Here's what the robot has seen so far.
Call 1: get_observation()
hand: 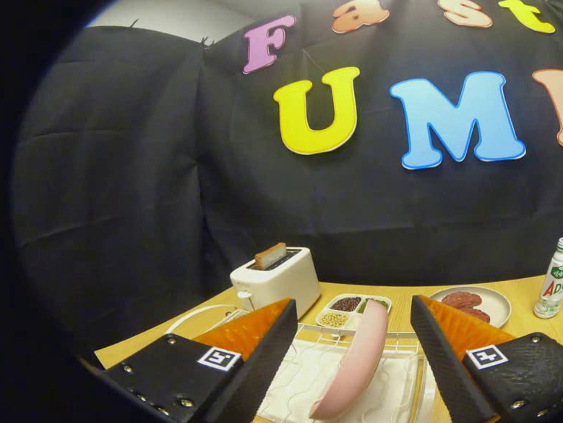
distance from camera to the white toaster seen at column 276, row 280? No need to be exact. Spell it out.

four hundred eighty-six millimetres

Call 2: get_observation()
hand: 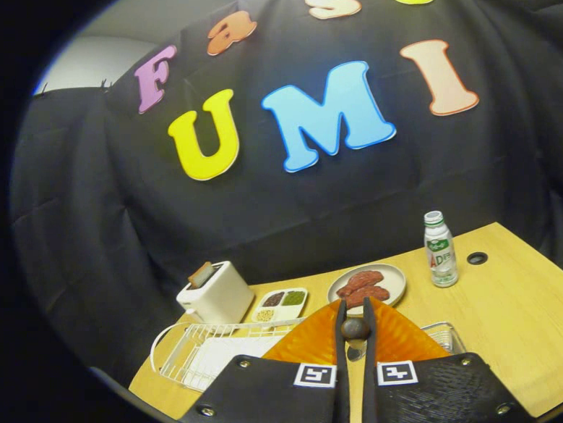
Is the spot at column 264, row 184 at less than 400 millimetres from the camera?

no

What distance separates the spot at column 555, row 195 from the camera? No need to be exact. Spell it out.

three hundred fifty-five millimetres

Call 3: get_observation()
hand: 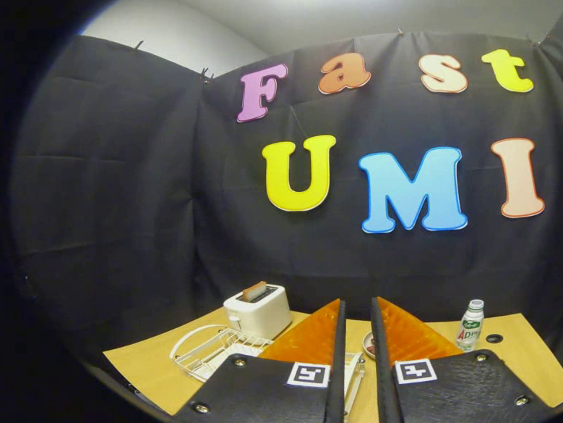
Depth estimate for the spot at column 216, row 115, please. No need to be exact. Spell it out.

one thousand one hundred fifty millimetres

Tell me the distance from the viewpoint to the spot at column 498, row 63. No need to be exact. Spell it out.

four hundred thirty-six millimetres

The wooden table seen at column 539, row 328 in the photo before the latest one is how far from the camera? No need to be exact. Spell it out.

one hundred fifty-three millimetres

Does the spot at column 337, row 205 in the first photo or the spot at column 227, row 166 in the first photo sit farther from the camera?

the spot at column 227, row 166 in the first photo

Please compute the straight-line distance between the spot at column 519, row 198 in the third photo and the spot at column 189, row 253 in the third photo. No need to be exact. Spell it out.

one thousand four hundred sixty-nine millimetres

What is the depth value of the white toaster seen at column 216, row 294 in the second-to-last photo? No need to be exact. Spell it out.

six hundred ten millimetres

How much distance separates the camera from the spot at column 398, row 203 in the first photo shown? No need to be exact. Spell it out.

five hundred ninety millimetres

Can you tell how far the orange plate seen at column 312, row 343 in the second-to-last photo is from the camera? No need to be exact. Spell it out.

ninety-two millimetres

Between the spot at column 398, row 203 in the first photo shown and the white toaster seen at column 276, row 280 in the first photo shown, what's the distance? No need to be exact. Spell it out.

four hundred two millimetres

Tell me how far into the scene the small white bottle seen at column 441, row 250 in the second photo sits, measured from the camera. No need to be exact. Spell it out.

three hundred seventy-three millimetres

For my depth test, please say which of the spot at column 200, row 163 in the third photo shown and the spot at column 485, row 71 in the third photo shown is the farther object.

the spot at column 200, row 163 in the third photo shown

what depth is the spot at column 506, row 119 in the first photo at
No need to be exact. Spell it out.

three hundred sixty millimetres

